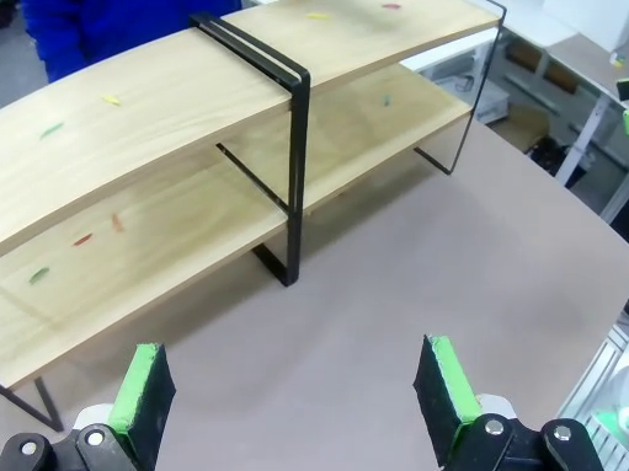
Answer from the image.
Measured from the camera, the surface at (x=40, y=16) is 22.6 inches away.
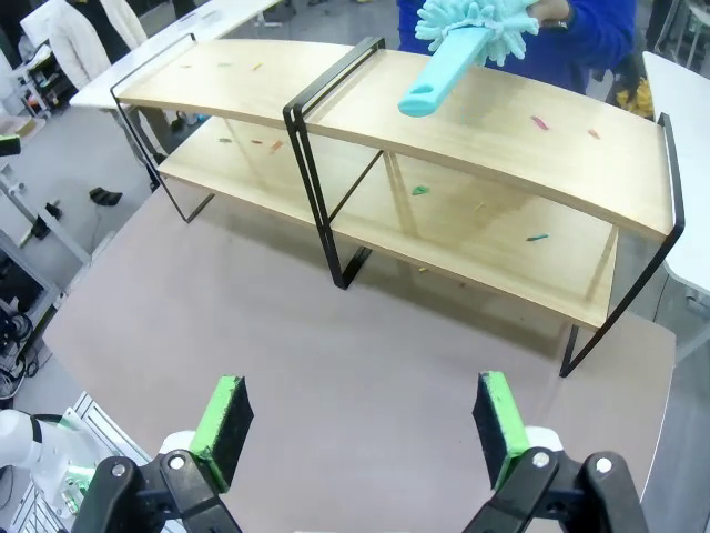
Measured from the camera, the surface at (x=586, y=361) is 22.0 inches away.
